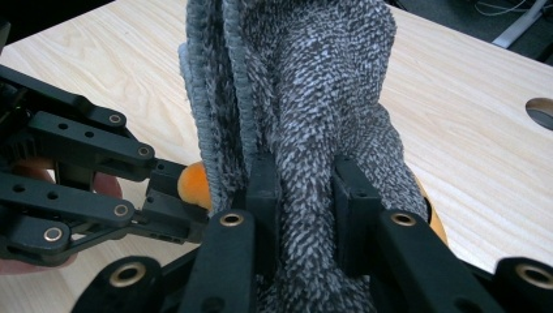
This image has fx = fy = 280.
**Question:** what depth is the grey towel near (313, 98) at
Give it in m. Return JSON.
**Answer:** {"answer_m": 0.086}

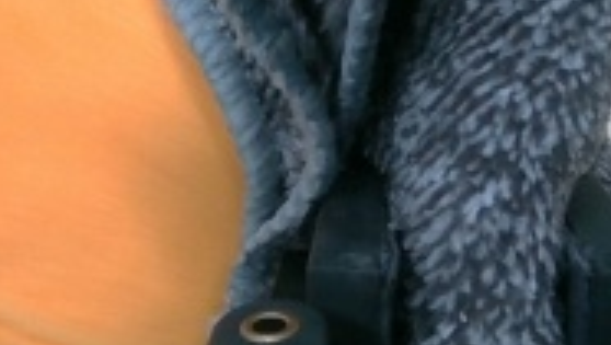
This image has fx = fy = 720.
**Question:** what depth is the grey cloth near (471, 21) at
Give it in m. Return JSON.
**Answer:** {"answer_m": 0.076}

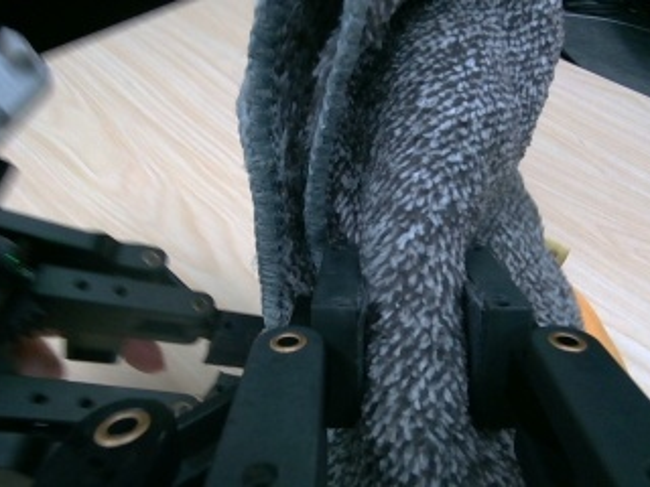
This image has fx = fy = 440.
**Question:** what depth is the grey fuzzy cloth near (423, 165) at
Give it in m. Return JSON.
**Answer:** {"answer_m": 0.079}

